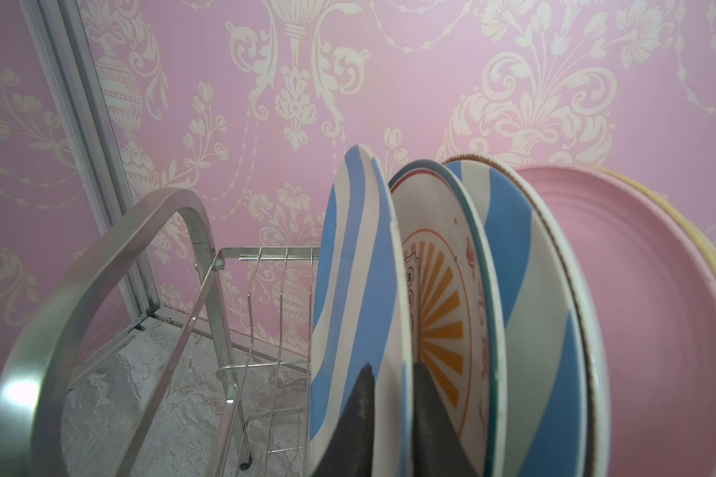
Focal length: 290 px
Would the silver dish rack at pixel (114, 255) remain out ahead of the end effector after it moves 0.06 meters forward? Reply YES or NO.
NO
Is the arm lined up on the silver dish rack at pixel (114, 255), give or take 0.05 meters? Reply YES or NO.
NO
What about the pink plate at pixel (643, 298), within 0.06 meters of the jaw tips? Reply YES or NO.
NO
